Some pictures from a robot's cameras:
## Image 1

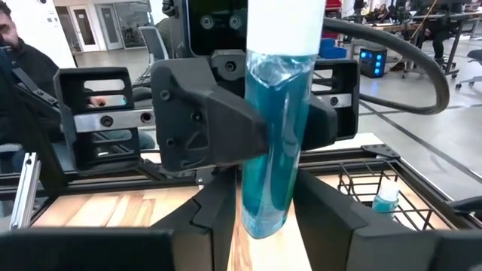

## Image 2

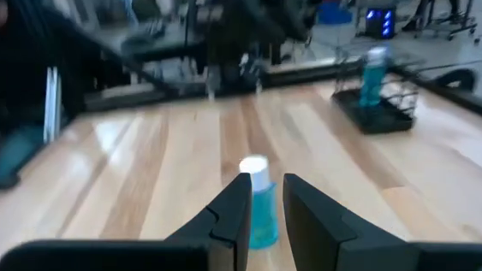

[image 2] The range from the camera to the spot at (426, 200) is 0.286 m.
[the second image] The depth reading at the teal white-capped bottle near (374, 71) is 0.441 m.
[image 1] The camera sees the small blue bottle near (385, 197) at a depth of 0.325 m.
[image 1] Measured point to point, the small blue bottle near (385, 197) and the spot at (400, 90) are 4.107 m apart.
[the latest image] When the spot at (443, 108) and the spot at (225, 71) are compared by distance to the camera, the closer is the spot at (443, 108).
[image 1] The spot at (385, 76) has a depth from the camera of 4.494 m.
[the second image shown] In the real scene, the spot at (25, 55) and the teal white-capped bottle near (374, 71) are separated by 0.701 m, point to point.
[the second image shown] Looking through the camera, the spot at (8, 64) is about 0.602 m away.
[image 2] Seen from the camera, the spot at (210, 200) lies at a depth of 0.326 m.
